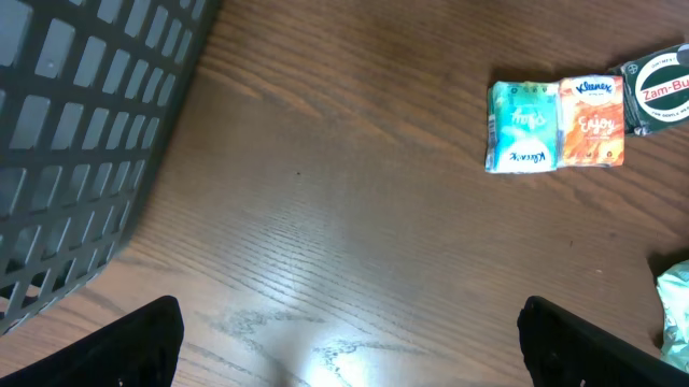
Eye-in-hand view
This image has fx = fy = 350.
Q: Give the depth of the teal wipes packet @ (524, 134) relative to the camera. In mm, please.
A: 283
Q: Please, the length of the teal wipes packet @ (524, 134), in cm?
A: 7.3
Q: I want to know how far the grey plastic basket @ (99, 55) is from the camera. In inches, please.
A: 7.2
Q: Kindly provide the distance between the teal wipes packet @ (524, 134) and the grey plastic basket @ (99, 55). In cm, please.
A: 29.4
